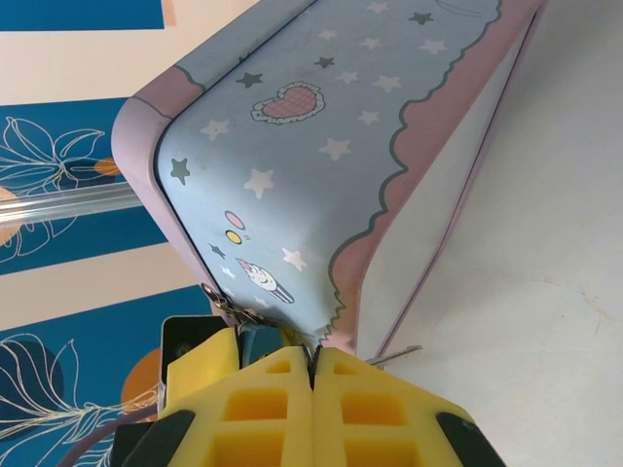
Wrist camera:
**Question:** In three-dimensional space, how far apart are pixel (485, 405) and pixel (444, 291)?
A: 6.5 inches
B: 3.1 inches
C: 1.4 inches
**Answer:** B: 3.1 inches

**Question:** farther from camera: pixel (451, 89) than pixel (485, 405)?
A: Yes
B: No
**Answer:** B: No

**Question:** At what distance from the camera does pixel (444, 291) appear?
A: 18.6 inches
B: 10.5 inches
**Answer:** B: 10.5 inches

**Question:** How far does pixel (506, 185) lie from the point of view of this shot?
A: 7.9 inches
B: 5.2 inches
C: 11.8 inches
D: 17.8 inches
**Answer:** A: 7.9 inches

